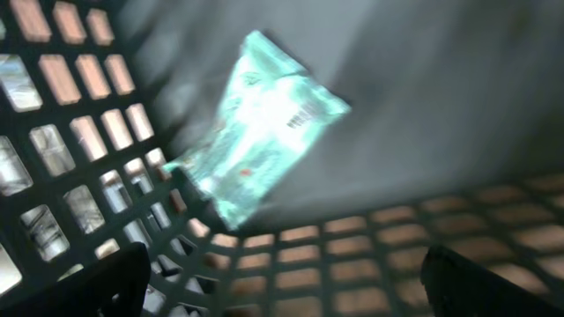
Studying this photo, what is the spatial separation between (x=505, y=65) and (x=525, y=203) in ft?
0.30

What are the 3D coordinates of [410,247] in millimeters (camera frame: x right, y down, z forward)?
(80, 56, 179)

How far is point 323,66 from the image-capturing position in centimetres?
20.1

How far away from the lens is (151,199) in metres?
0.20

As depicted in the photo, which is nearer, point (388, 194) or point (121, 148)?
point (121, 148)

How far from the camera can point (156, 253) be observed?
191 mm

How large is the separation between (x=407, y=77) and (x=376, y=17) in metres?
0.04

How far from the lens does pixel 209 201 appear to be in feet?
0.81

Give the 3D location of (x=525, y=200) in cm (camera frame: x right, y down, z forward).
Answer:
(15.8, 2.7, 18.5)

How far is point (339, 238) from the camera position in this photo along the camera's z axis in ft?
0.67

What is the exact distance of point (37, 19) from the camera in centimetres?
16.0

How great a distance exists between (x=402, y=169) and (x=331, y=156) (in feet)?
0.17

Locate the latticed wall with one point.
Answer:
[79, 151]

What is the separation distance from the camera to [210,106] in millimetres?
221

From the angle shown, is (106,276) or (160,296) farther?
(160,296)

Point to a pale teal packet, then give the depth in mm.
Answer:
(260, 123), 203 mm

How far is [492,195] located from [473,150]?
33 millimetres

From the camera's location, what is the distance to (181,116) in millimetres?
227

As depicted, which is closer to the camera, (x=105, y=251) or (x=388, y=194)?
(x=105, y=251)
